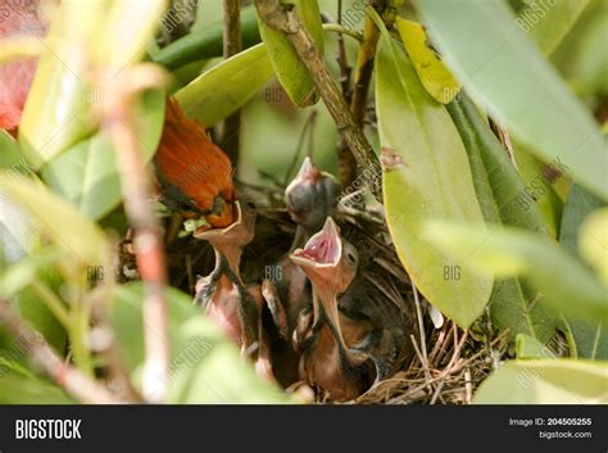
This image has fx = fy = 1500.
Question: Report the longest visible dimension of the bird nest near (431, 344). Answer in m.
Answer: 0.120 meters

